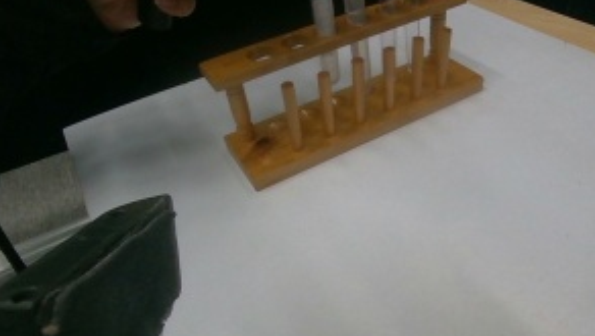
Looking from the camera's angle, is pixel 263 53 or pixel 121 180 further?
pixel 121 180

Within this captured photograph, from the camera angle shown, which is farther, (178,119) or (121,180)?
(178,119)

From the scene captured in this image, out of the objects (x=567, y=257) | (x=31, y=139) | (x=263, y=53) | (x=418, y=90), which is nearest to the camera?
(x=567, y=257)

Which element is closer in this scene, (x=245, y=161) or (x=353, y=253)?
(x=353, y=253)

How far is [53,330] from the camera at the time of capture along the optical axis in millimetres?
58

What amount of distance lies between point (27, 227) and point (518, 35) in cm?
133.9

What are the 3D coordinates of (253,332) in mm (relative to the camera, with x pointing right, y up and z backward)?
(-25, -97, -261)

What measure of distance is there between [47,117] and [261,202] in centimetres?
110.0

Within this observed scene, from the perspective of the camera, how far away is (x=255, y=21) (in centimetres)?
117.0

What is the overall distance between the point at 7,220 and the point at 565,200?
1.47 m

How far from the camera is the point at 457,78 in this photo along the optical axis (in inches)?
16.19

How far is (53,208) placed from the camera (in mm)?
1363

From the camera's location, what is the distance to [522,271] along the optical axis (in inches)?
10.22

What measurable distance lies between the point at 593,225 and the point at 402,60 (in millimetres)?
275

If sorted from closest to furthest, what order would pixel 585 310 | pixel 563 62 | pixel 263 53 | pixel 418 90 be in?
1. pixel 585 310
2. pixel 263 53
3. pixel 418 90
4. pixel 563 62

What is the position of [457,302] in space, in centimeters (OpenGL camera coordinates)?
(9.6, -8.0, -25.3)

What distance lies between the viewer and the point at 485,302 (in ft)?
0.82

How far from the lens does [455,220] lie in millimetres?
299

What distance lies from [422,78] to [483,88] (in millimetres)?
64

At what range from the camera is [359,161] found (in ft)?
1.20

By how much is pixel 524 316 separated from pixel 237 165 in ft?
0.81

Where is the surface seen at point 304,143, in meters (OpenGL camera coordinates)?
(0.007, 0.020, -0.368)

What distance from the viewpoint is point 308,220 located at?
12.72 inches
